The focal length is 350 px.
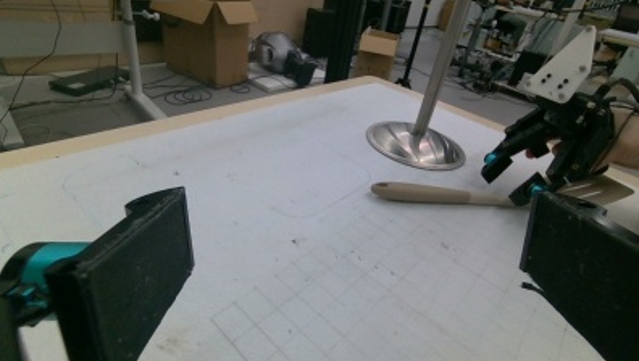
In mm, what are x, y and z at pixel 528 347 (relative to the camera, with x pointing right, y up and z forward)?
(156, -125, 257)

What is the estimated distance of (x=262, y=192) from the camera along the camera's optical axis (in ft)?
1.204

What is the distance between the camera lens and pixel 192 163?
394 millimetres

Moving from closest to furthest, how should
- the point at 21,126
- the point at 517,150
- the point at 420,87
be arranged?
1. the point at 517,150
2. the point at 21,126
3. the point at 420,87

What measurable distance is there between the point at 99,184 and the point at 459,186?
40.5 cm

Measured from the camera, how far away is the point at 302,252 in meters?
0.304

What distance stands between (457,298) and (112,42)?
1965 mm

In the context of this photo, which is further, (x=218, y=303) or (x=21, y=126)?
(x=21, y=126)

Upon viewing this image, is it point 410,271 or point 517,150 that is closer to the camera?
point 410,271

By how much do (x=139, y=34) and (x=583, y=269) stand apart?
105.17 inches

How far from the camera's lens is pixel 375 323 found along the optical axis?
0.836 feet

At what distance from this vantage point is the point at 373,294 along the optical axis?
277 millimetres

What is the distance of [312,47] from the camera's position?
118.66 inches

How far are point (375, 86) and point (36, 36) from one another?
1.589 m

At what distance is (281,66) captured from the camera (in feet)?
8.212

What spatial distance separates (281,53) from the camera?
2481 millimetres

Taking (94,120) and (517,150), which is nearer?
(517,150)

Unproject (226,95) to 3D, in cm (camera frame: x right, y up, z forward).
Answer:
(-56.4, 51.5, 213.8)

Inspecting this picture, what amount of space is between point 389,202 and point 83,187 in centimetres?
30.7

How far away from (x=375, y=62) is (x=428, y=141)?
239.8cm

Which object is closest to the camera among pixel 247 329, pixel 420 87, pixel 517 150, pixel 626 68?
pixel 247 329

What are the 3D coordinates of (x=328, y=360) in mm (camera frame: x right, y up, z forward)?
(6, -117, 226)

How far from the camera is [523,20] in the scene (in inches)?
136.14
